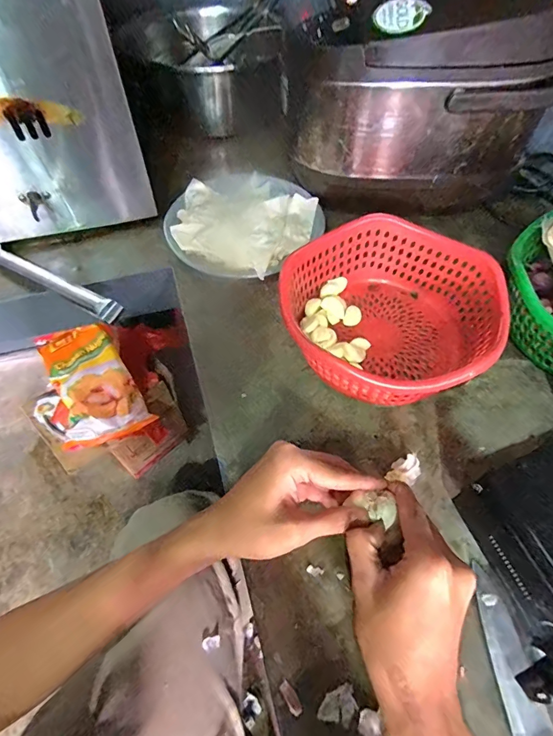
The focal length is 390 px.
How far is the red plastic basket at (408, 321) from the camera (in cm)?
42.8
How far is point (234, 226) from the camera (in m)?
0.53
